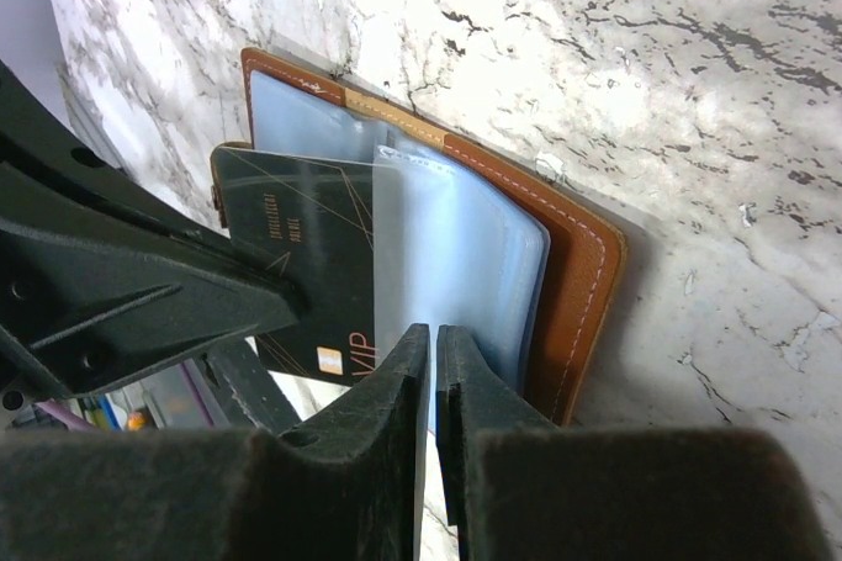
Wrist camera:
Does the end effector need a leftward or rightward shift to align with the dark card located at x=319, y=228?
Answer: Left.
How far past the fingertips, in the pointing direction, is the dark card located at x=319, y=228? No need to be exact.
Answer: 3 cm.
How far is the pale sleeve located at x=466, y=242 from the end effector fingertips? No need to be exact.
Answer: 3 cm.
